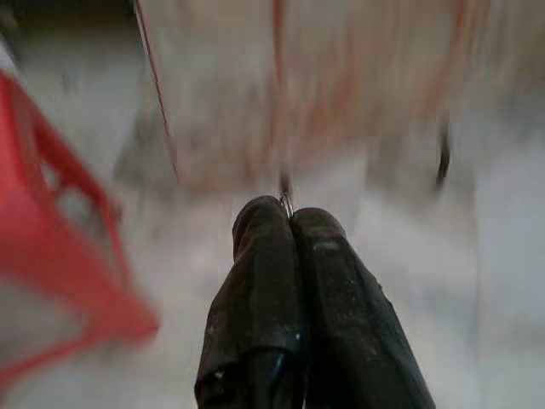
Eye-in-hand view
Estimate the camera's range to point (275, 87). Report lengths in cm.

Roughly 41.8 cm from the viewpoint.

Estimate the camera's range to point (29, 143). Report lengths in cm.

Roughly 38.5 cm from the viewpoint.

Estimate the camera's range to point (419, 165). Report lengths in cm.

Roughly 94.9 cm from the viewpoint.

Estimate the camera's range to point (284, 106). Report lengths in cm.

Roughly 45.0 cm from the viewpoint.

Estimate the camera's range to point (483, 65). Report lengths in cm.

Roughly 55.5 cm from the viewpoint.

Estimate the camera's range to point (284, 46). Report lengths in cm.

Roughly 37.6 cm from the viewpoint.

